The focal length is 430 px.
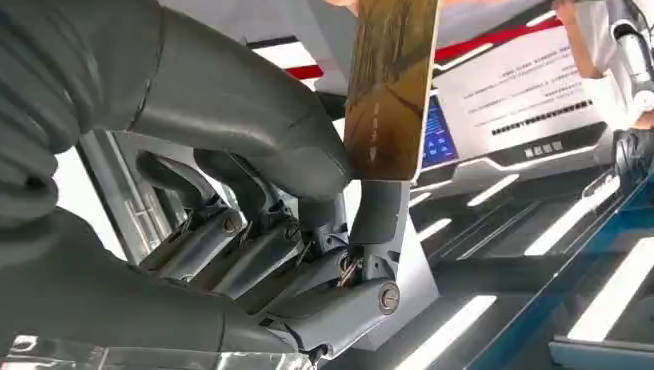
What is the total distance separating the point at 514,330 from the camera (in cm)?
265.2

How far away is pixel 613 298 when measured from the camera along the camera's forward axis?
8.561 ft

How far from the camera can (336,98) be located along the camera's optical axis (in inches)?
55.48

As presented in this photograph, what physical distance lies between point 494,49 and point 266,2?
6.05m

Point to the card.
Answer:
(394,71)

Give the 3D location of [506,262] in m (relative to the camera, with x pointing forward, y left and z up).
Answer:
(4.243, -1.828, -0.789)

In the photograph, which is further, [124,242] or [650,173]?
[650,173]

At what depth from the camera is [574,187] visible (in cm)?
680.7

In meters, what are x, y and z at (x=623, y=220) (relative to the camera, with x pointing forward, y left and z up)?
(3.912, -2.844, -0.338)

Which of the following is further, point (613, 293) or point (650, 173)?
point (650, 173)

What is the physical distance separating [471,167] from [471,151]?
0.33 meters

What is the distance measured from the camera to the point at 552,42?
6934 millimetres

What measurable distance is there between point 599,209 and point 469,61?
460.4 cm

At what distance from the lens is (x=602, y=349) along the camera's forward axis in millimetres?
2111

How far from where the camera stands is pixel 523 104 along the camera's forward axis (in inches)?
300.88

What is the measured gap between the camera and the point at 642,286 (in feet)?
8.78

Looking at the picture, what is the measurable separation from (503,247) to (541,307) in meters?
3.14

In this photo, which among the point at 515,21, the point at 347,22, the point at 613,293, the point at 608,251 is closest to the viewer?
the point at 347,22
